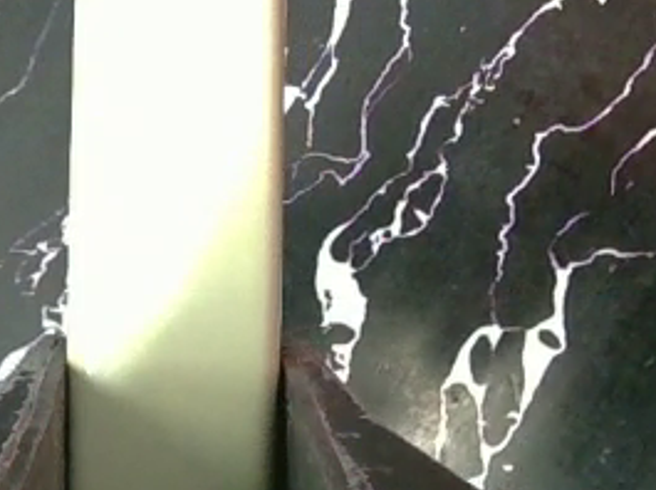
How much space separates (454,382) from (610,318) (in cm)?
4.6

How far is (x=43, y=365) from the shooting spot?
0.13m

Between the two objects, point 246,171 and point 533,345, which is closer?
point 246,171

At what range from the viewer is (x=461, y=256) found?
0.30m

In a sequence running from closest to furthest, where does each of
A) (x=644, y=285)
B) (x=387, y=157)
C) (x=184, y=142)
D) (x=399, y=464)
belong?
(x=399, y=464) → (x=184, y=142) → (x=644, y=285) → (x=387, y=157)

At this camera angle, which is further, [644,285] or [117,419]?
[644,285]

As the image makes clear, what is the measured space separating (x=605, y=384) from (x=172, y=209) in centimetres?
18.6

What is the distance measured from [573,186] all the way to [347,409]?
0.630 ft

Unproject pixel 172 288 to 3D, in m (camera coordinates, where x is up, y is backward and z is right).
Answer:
(-0.006, -0.123, -0.020)

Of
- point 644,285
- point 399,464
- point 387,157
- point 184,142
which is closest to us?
point 399,464

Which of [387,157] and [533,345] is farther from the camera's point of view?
[387,157]

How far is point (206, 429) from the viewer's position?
0.407 feet

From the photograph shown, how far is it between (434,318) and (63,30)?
0.18 m

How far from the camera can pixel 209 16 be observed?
0.12 metres

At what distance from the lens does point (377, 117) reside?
0.32m

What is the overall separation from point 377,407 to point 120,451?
179 mm

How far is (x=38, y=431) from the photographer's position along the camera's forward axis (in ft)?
0.34

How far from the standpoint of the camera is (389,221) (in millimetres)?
307

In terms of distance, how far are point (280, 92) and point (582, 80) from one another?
191mm

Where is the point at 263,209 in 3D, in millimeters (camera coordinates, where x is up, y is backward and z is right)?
(5, -124, -8)

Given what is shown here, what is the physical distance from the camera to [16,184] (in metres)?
0.36

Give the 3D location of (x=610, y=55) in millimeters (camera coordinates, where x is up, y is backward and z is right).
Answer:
(55, -296, 81)

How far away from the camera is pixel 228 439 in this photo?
0.12m
